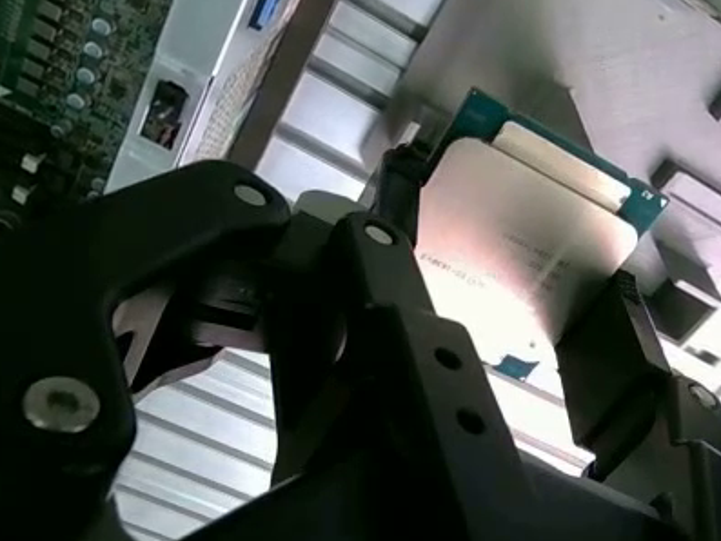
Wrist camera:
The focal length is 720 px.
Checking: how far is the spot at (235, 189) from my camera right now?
11.7 centimeters

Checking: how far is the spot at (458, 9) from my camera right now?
33.7 centimeters

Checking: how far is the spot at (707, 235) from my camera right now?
38.3 centimeters

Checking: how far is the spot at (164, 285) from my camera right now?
9.9 centimeters

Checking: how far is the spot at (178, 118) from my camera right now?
21.1 centimeters

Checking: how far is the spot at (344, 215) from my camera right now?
13.2 centimeters

